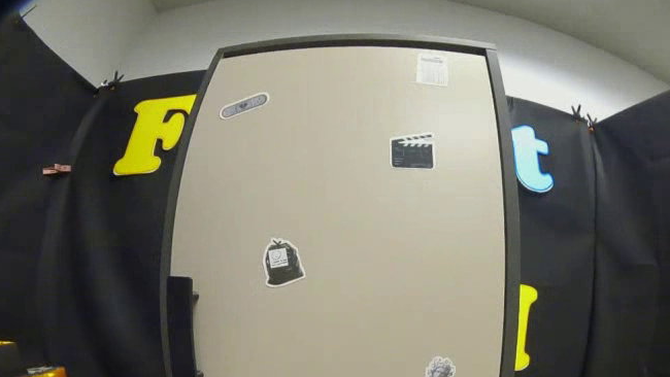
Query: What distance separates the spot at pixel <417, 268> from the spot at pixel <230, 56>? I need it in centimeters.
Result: ~42.7 cm
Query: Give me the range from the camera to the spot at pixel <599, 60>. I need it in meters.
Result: Around 1.176 m.
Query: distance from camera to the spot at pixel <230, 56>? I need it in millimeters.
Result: 449 mm from the camera.
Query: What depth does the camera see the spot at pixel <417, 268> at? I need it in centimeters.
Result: 29.7 cm, roughly.
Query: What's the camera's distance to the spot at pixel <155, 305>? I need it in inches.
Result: Roughly 29.5 in.
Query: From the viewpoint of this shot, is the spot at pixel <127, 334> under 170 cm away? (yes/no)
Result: yes
